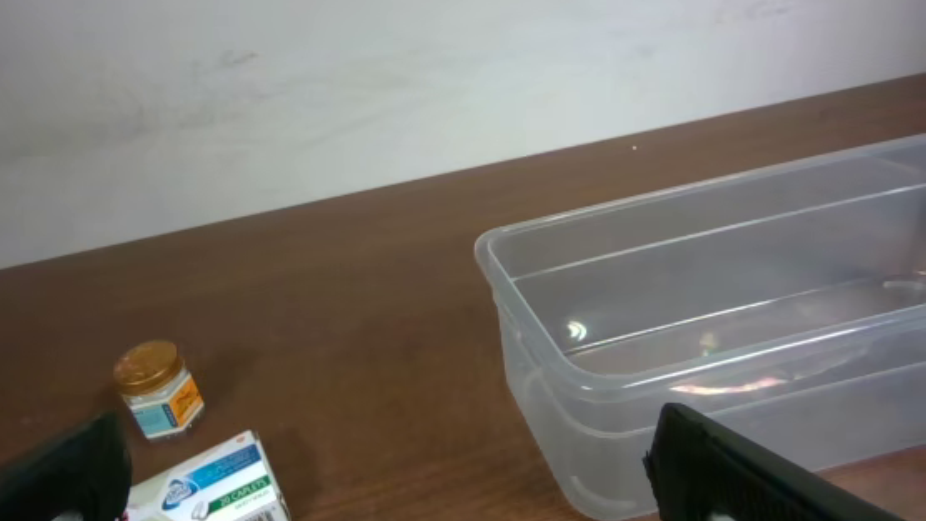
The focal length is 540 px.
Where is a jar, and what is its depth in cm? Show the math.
Pixel: (154, 382)
Edges: (136, 346), (178, 431)
Size in the image = √((178 − 136)² + (431 − 346)²) = 95 px
Real size ≈ 5.8 cm
Distance = focal length × real size ÷ size in the image = 540 × 5.8 ÷ 95 = 33.0 cm
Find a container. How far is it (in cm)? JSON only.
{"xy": [720, 295], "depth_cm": 34.8}
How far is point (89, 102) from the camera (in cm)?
52.7
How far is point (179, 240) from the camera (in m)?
0.586
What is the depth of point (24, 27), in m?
0.489
